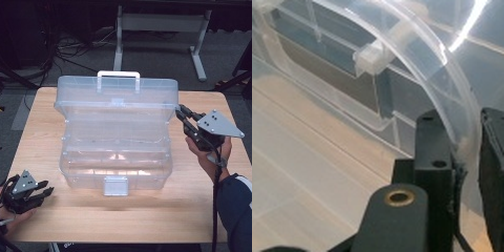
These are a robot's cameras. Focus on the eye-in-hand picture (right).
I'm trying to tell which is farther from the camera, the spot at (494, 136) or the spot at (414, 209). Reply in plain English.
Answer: Probably the spot at (494, 136).
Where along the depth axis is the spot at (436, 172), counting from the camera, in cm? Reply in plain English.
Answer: Roughly 8.0 cm.
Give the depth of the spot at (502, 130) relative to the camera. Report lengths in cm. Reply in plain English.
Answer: It's roughly 9.3 cm from the lens.
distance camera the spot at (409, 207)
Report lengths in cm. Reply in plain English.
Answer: Roughly 6.9 cm.
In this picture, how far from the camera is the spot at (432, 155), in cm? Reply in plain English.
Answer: It's 8.6 cm away.
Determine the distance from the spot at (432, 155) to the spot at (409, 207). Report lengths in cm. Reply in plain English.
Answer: Somewhere around 2.0 cm.
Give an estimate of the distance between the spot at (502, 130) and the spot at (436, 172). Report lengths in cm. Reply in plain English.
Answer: It comes to 2.6 cm.
